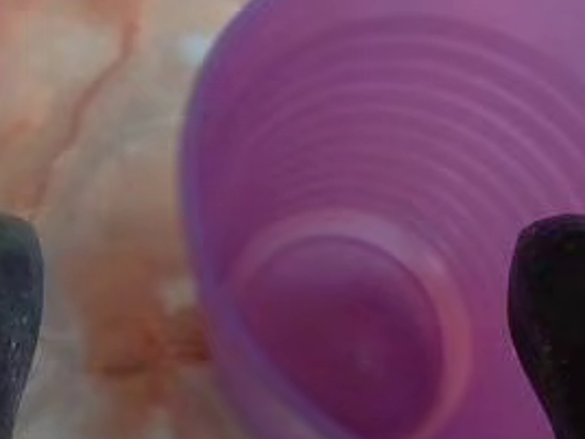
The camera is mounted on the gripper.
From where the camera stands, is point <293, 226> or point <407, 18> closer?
Point <407, 18>.

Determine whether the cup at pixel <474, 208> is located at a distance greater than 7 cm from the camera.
Yes.

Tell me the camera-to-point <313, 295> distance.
~19.4 cm.

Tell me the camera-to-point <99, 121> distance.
~21.3 cm.

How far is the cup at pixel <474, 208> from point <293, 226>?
~3.9 cm.

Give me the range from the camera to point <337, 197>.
~18.8 cm.

